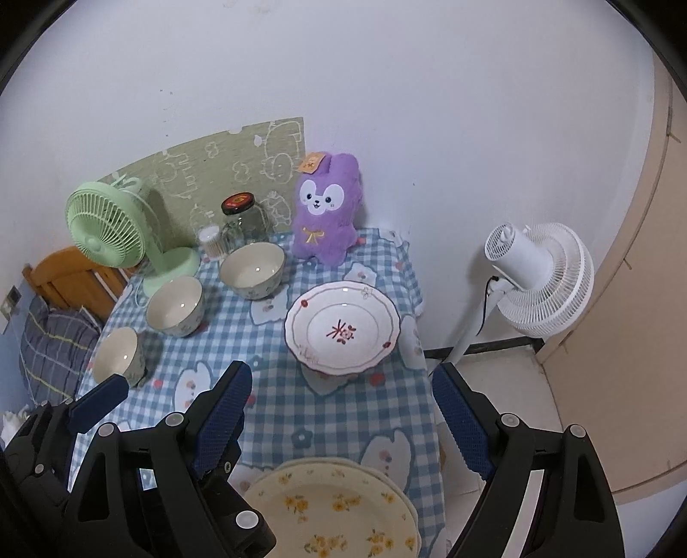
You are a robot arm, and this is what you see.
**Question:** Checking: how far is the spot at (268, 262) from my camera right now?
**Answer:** 49.0 cm

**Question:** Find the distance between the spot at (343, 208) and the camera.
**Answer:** 46.7 cm

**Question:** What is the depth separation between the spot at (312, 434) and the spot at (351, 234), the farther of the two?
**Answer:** 18.7 cm

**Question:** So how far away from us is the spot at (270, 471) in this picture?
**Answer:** 25.3 cm

